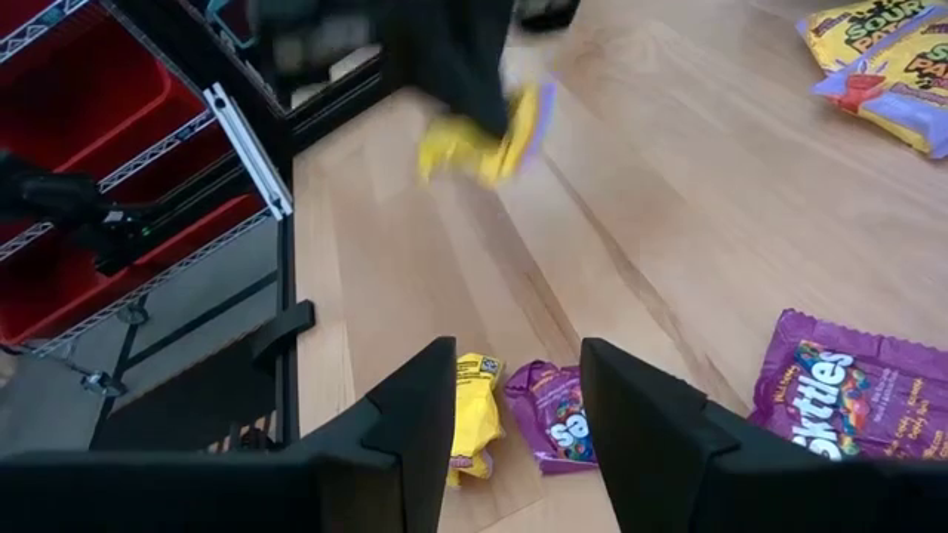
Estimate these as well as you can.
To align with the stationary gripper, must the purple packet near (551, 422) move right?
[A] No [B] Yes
A
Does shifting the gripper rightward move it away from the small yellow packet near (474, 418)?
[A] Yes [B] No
A
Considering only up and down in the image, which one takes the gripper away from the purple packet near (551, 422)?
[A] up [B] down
A
